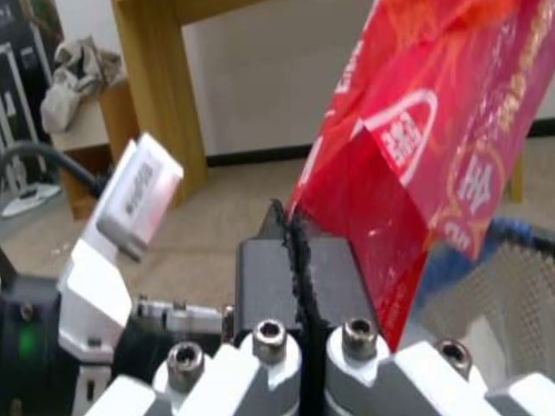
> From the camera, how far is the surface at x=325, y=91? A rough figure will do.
6 feet
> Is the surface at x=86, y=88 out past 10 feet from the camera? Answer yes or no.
no
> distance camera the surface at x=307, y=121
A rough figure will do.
6 feet
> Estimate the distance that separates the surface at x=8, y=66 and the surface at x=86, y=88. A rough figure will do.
4 feet
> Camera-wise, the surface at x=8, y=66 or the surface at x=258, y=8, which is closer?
the surface at x=258, y=8
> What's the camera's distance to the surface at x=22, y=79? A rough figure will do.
9 feet
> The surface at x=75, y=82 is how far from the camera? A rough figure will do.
6 feet
